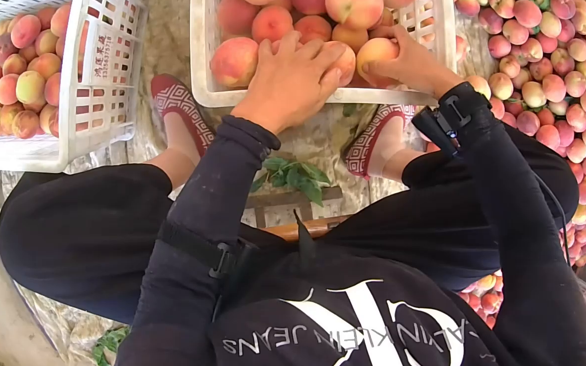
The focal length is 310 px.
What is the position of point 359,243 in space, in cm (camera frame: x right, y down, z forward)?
(9.8, 8.8, 43.3)

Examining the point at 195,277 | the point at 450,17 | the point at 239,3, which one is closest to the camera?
the point at 195,277

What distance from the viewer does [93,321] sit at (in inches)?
27.36

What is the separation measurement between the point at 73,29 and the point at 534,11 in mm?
911

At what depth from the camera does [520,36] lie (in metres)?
0.547

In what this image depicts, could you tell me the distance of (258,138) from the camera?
0.941 feet

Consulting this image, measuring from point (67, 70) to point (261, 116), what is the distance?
0.913 ft

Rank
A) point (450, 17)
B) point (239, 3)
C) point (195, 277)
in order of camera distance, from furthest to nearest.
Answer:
1. point (239, 3)
2. point (450, 17)
3. point (195, 277)

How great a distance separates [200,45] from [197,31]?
20mm

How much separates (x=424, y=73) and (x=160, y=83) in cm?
48.4

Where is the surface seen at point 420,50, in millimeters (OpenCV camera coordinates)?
(160, -170, 338)

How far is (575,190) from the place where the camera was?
0.302 metres

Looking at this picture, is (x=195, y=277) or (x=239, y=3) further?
(x=239, y=3)

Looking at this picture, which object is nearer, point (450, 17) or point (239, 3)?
point (450, 17)

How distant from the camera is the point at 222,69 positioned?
36.1 centimetres

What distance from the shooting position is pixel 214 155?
0.929 ft

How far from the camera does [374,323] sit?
22.4cm

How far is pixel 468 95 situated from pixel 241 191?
273mm

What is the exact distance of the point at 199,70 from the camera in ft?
1.095

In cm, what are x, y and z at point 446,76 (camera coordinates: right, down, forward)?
(18.3, -13.1, 31.9)

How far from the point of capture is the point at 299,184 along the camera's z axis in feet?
2.257

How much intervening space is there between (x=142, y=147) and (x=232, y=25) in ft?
1.133
